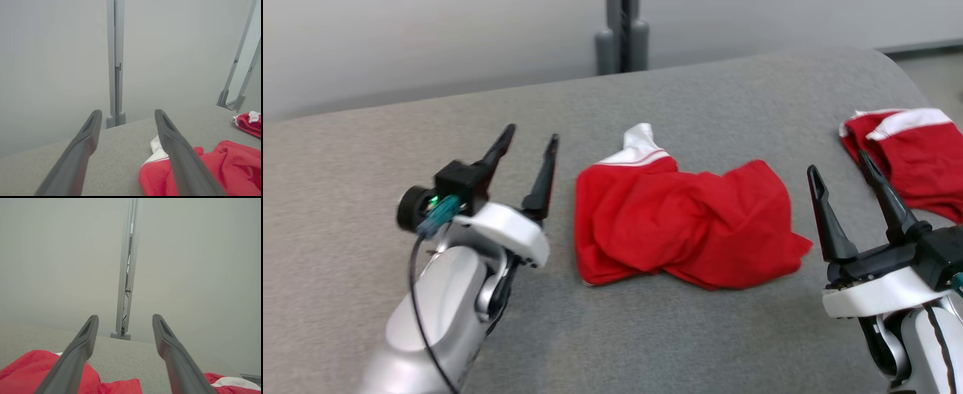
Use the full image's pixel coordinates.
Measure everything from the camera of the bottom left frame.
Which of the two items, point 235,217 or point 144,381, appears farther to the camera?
point 235,217

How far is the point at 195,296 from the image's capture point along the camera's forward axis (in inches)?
27.24

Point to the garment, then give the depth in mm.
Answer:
[30, 372], 195 mm

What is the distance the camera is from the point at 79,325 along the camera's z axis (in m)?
0.758

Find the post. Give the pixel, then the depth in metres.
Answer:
[133,266], 0.684 metres

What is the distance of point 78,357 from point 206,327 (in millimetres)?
799

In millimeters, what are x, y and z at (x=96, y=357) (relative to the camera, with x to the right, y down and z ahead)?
(-92, 164, 340)

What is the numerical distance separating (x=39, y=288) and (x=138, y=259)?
0.562 meters

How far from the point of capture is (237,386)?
26.7 cm

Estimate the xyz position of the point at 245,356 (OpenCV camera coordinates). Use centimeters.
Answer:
(64.8, 33.8, 74.3)

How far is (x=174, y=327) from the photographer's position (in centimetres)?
73.7

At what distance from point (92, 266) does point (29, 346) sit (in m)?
0.451

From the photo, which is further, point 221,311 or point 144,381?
point 221,311

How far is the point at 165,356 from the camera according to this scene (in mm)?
78

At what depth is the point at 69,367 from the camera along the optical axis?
0.060 m

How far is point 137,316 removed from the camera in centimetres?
74.4

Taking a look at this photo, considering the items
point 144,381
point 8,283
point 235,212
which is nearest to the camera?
point 144,381

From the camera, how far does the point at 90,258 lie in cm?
67.2

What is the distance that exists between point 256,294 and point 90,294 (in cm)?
82.8
